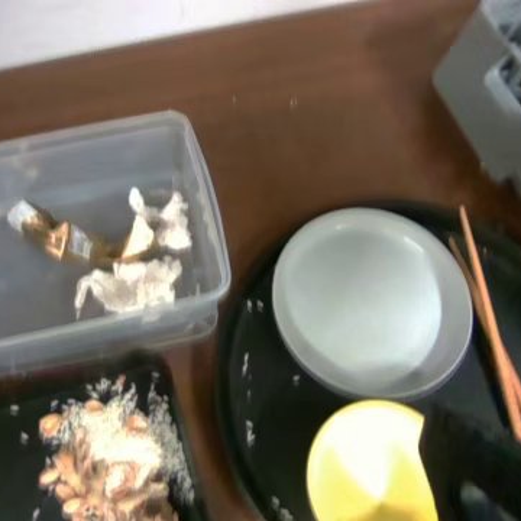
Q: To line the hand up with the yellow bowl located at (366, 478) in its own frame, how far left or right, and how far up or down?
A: right: 14.7cm and down: 27.2cm
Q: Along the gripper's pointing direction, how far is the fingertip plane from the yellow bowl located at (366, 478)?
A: 20.9cm
